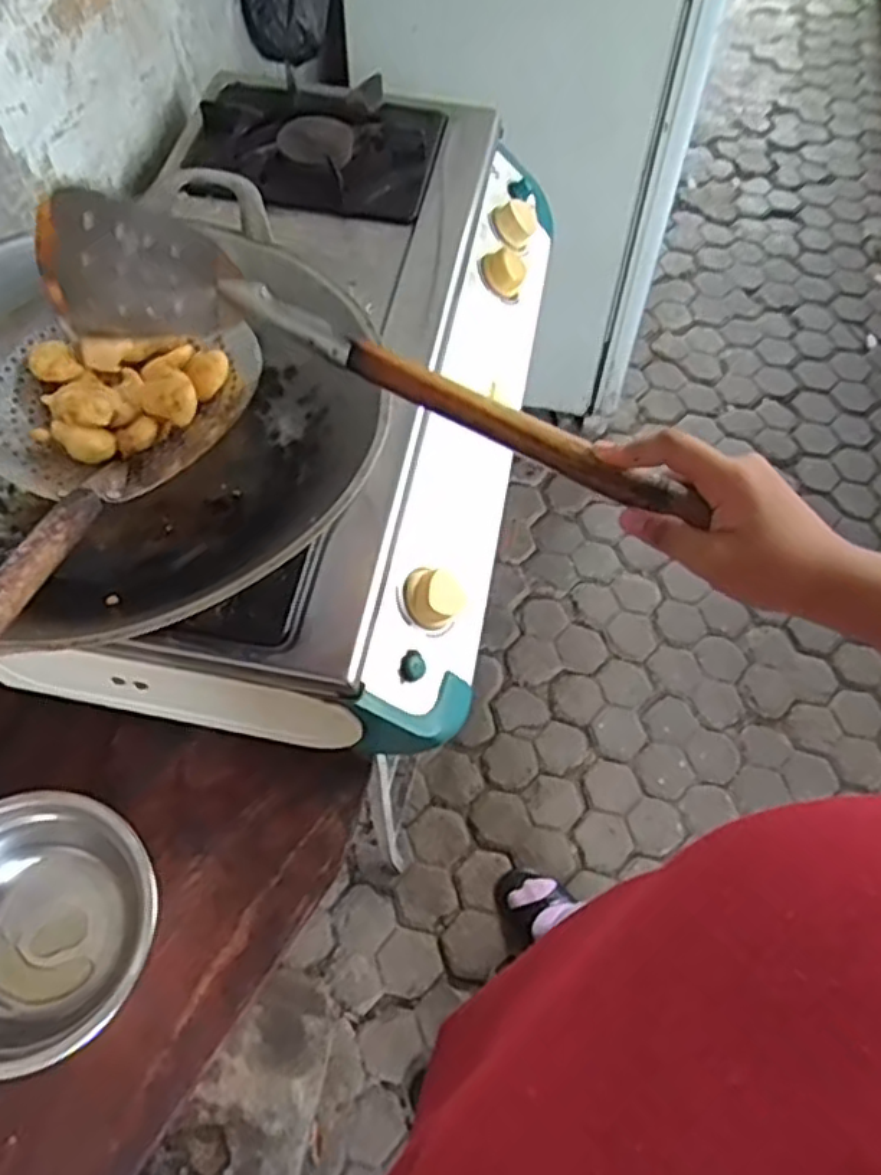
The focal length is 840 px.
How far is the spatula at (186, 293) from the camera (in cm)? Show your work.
Edges: (50, 292), (704, 499)
True span ~ 37.7 cm
Apparent span = sqrt((704 - 50)**2 + (499 - 292)**2) = 686 px
Distance = focal length * true span / apparent span = 840 * 37.7 / 686 = 46.2 cm
